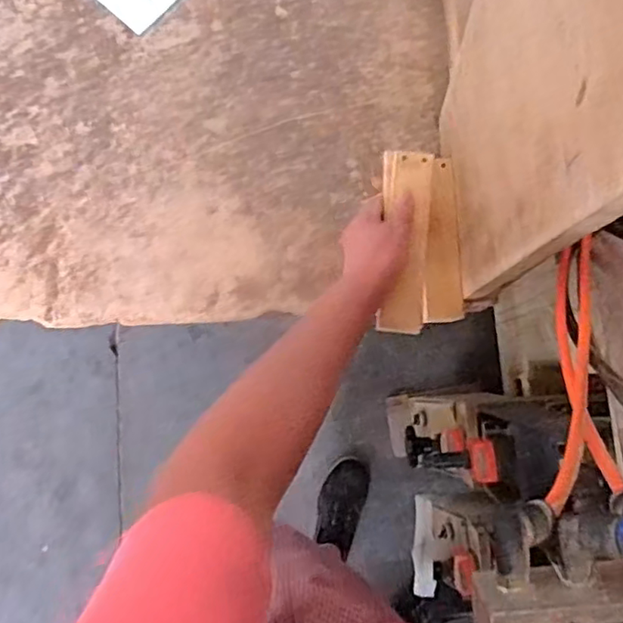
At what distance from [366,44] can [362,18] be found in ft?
0.13

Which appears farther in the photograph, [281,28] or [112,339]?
[112,339]

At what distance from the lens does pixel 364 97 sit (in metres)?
0.76

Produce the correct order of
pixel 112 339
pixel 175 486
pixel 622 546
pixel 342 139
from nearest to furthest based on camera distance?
pixel 622 546, pixel 175 486, pixel 342 139, pixel 112 339

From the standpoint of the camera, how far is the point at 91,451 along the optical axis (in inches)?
56.10

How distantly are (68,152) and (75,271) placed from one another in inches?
6.46

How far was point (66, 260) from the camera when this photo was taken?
2.523 feet

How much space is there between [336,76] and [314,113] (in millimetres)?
61

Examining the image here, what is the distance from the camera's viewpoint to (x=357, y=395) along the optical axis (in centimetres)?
135.0

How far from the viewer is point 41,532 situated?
4.652 feet

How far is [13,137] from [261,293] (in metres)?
0.40

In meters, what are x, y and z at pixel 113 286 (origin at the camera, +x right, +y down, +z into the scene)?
(-0.248, -0.035, 0.764)

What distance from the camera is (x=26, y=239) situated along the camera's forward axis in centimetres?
78.2

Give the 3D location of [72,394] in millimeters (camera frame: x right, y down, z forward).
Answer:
(-552, 185, 1448)

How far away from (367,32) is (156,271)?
1.385 ft

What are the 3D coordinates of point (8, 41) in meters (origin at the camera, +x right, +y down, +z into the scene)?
(-0.418, -0.377, 0.817)

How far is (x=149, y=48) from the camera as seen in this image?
31.18 inches

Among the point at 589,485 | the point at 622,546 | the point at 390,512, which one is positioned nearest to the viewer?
the point at 622,546

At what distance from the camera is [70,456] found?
4.667ft

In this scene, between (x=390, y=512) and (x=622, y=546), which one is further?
(x=390, y=512)

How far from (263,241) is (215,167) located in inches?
4.80

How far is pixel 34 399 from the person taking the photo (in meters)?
1.45

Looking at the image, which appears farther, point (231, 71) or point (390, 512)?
point (390, 512)
